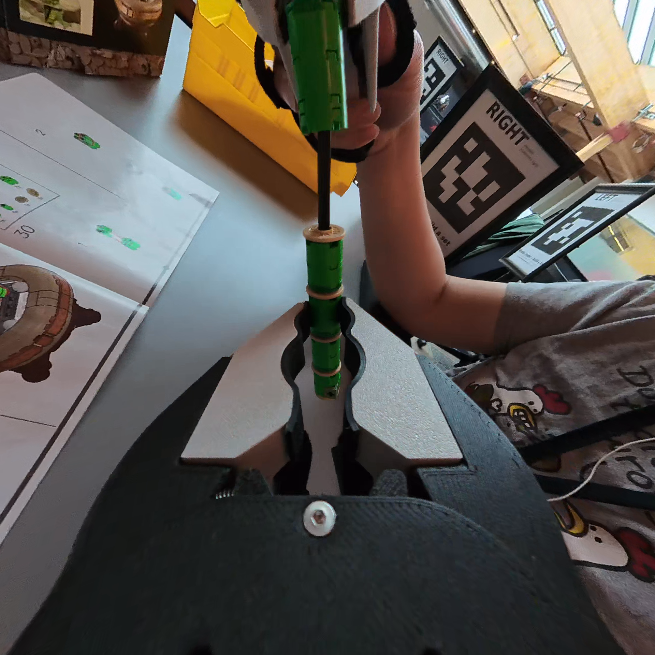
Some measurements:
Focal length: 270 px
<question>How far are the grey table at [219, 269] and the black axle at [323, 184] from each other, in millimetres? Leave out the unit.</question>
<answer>210</answer>
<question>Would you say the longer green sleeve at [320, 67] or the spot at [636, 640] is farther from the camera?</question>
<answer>spot at [636, 640]</answer>
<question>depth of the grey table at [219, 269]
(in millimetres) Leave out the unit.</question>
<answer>277</answer>
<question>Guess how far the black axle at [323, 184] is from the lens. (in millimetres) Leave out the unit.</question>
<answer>96</answer>
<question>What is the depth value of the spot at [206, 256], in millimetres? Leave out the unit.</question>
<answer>274</answer>
